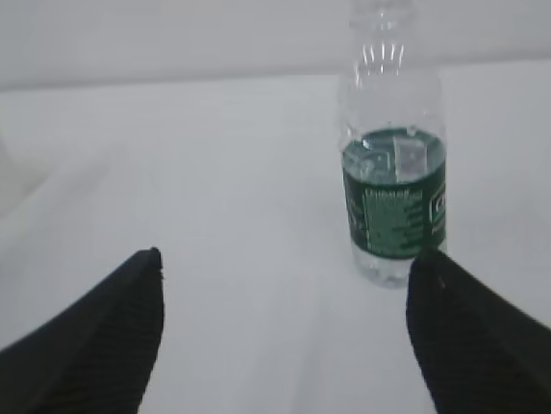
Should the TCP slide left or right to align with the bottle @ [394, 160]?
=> Right.
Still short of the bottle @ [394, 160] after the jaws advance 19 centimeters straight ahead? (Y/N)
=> N.
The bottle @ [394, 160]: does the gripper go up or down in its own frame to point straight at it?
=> Down.
